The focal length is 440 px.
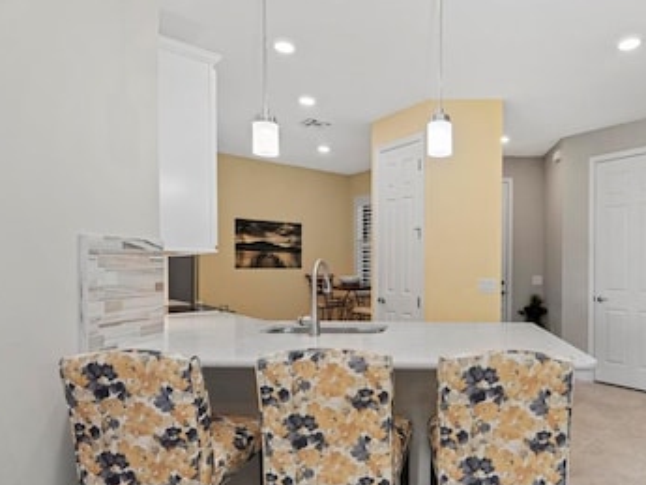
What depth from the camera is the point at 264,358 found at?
56.9 inches

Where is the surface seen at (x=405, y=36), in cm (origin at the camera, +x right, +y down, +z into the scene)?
(54, -126, 277)

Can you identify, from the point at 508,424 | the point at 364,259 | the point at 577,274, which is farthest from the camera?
the point at 364,259

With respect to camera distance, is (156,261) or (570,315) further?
(570,315)

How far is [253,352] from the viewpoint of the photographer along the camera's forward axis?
185 cm

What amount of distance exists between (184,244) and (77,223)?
0.67m

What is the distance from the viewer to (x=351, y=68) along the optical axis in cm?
329

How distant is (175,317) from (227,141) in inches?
117

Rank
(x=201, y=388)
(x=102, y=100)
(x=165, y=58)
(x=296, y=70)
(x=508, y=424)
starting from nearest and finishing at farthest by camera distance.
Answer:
1. (x=508, y=424)
2. (x=201, y=388)
3. (x=102, y=100)
4. (x=165, y=58)
5. (x=296, y=70)

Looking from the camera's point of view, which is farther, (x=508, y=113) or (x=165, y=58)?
(x=508, y=113)

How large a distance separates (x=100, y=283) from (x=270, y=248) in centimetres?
458

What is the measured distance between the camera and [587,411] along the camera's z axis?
3.39 meters

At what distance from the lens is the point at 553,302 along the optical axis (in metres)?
4.81

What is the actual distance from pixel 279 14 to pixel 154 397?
216 centimetres

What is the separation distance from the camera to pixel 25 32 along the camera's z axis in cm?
175

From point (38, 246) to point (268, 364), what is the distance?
0.91 metres

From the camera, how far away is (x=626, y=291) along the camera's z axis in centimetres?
390

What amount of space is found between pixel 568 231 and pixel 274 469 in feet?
13.9

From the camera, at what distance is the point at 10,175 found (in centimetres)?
168

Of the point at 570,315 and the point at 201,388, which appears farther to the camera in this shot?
the point at 570,315

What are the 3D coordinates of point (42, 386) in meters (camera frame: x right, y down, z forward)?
(-0.92, 0.51, 1.78)

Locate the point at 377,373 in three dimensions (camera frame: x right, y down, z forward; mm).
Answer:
(181, 410, 1353)

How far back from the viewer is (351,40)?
290 cm
